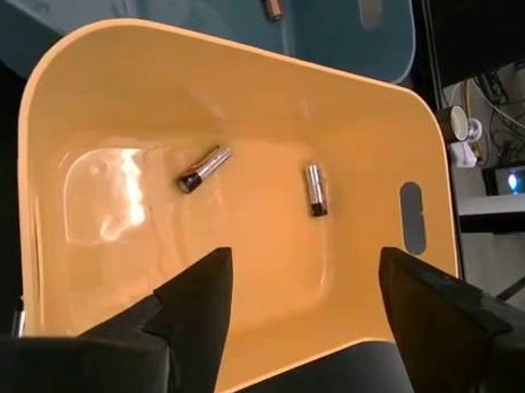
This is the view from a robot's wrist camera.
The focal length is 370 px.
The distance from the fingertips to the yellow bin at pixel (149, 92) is 5.5 inches.
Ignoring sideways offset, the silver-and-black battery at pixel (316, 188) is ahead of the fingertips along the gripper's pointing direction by 9.1 inches.
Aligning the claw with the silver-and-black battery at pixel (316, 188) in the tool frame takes 1.4 inches right and 2.1 inches down.
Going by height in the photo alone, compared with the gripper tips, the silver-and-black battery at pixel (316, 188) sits higher.
